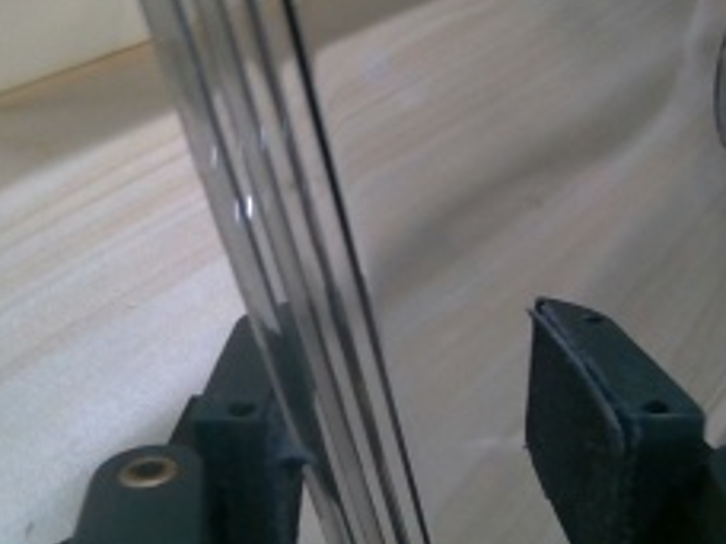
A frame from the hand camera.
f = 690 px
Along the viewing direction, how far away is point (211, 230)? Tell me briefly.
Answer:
Seen from the camera, point (211, 230) lies at a depth of 18.6 centimetres.
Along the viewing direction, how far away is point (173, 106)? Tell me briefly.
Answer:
Seen from the camera, point (173, 106) lies at a depth of 20.6 centimetres.
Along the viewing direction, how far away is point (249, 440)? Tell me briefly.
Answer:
Seen from the camera, point (249, 440) lies at a depth of 7.3 centimetres.
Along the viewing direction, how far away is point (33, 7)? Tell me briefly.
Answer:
Seen from the camera, point (33, 7) lies at a depth of 17.0 centimetres.
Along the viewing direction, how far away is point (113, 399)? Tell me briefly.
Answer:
Seen from the camera, point (113, 399) lies at a depth of 15.2 centimetres.
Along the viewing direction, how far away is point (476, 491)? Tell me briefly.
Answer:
Seen from the camera, point (476, 491) lies at a depth of 15.9 centimetres.
